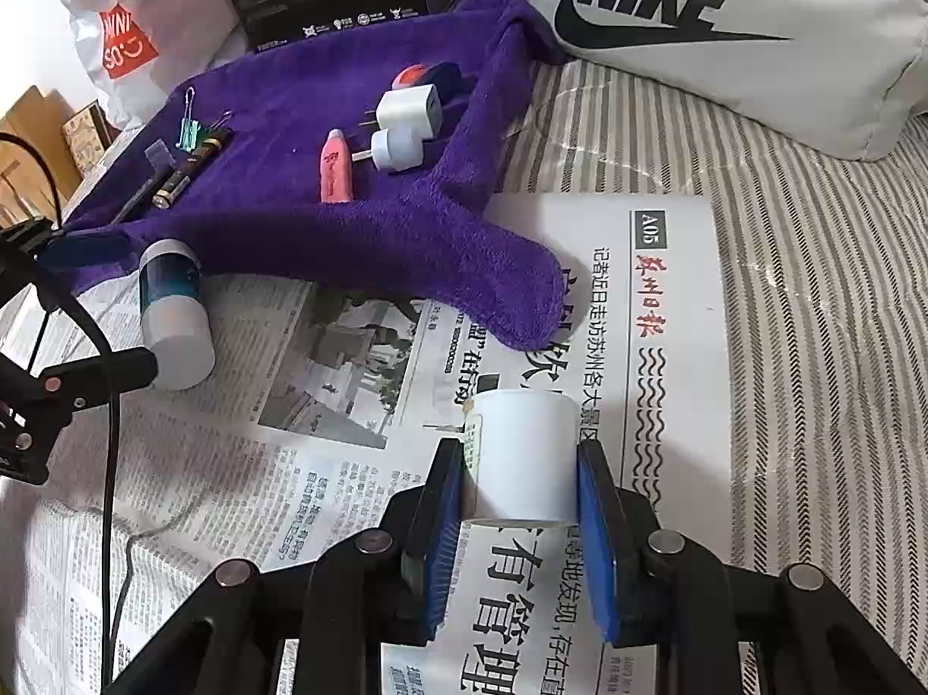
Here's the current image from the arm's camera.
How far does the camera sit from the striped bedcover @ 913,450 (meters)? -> 0.128
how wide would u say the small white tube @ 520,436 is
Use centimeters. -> 2.6
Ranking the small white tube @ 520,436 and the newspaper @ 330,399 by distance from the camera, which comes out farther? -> newspaper
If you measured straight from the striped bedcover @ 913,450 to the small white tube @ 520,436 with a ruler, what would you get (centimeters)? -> 15.4
